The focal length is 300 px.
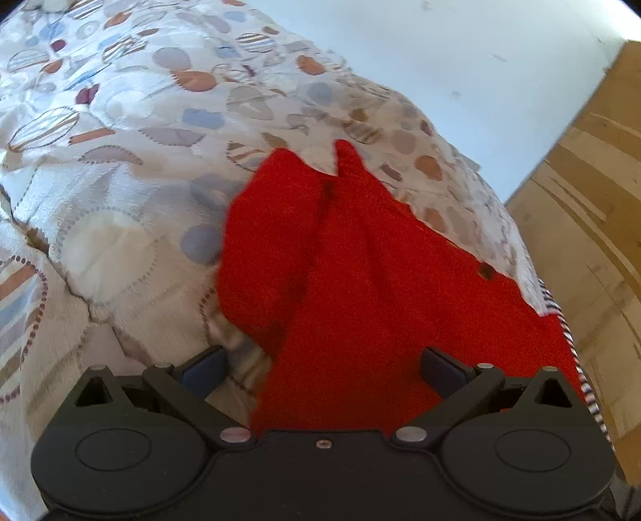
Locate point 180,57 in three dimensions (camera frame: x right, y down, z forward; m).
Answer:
(-0.198, -0.301, 0.294)

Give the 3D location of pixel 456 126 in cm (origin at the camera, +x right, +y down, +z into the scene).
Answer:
(66.7, -75.8, 127.7)

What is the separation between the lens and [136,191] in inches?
6.52

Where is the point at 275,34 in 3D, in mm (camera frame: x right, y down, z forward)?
(-105, -518, 480)

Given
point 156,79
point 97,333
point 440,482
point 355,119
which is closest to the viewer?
point 440,482

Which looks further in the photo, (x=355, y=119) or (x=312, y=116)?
(x=355, y=119)

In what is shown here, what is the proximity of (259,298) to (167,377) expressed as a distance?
0.255 ft

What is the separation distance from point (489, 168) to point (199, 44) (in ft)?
5.00

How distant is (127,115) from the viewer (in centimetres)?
23.0

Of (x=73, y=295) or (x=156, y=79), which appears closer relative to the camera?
(x=73, y=295)

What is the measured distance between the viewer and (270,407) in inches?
4.83

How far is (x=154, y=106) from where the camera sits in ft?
0.82

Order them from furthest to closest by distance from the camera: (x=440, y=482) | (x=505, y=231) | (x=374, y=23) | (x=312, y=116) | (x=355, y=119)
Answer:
(x=374, y=23) > (x=505, y=231) > (x=355, y=119) > (x=312, y=116) > (x=440, y=482)

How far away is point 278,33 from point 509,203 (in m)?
1.49

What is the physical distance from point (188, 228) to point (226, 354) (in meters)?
0.09

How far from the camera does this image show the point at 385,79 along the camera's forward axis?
1.19 m

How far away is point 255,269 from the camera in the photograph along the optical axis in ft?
0.54

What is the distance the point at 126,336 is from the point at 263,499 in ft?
0.39

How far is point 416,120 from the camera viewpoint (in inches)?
23.34

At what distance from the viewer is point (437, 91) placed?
1183 mm

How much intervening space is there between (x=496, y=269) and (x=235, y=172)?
47.1 cm

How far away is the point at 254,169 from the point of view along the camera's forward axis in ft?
0.84

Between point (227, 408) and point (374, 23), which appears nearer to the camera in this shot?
point (227, 408)
